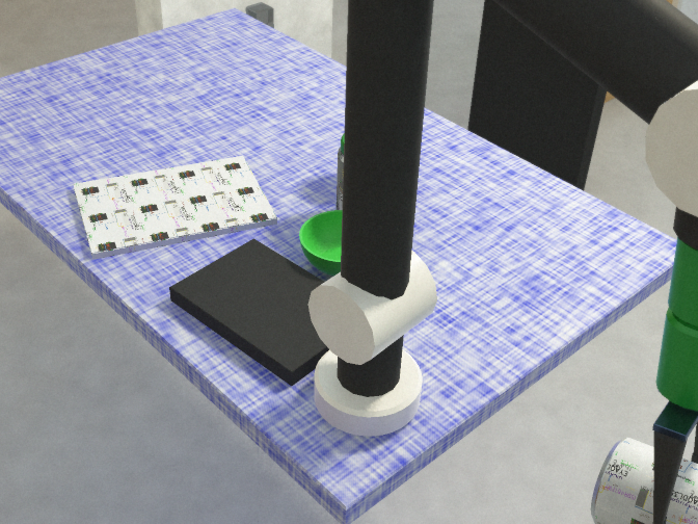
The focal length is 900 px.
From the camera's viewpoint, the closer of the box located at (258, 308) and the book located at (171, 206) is the box.
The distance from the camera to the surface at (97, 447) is 176.0 cm.
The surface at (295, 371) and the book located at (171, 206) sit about 34.5 cm from each other.
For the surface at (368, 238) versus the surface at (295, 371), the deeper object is the surface at (295, 371).
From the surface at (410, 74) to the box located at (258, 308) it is 40.1 cm.
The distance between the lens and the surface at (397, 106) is 68.5 cm.
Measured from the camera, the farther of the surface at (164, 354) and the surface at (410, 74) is the surface at (164, 354).
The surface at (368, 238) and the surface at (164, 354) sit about 34.1 cm from each other.
